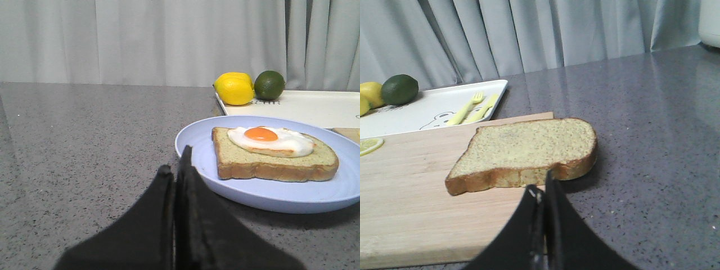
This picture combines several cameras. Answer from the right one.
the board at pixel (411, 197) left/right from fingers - Left: 127 millimeters.
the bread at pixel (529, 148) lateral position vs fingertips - Left: 13 millimeters.
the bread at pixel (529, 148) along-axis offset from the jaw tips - 157 millimeters.
